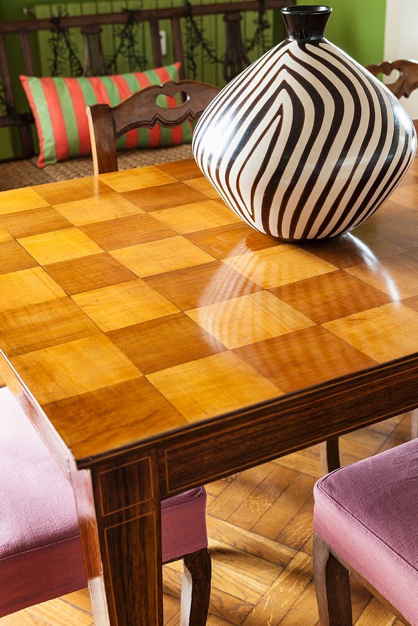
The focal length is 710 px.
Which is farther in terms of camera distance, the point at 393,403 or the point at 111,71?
the point at 111,71

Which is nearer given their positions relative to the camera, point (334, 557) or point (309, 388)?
point (309, 388)

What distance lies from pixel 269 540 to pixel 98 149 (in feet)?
3.04

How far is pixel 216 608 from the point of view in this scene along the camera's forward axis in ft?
4.46

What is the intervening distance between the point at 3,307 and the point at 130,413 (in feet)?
1.00

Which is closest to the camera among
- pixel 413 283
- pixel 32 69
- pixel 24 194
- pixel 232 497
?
pixel 413 283

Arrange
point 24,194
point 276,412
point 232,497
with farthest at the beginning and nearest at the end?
point 232,497 > point 24,194 > point 276,412

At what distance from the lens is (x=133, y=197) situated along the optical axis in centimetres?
131

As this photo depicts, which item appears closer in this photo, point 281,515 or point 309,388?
point 309,388

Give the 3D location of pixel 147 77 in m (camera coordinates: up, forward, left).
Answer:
(0.98, 2.92, 0.25)

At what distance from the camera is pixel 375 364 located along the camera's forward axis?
77 centimetres

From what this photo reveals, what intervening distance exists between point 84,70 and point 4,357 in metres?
2.56

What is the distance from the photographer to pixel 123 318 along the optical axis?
88 centimetres

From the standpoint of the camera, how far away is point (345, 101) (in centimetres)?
97

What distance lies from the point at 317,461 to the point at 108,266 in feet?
3.04

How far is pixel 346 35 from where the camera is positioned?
3.50m

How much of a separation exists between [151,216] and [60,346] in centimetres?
45

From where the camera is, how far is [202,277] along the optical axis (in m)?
0.98

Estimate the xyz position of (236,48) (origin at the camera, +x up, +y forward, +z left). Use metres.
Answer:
(1.26, 3.36, -0.13)

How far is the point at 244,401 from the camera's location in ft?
2.33

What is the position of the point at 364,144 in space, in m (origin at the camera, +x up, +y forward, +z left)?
(0.23, 0.97, -0.21)

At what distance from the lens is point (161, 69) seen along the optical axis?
2979mm

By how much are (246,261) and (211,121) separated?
0.22 metres
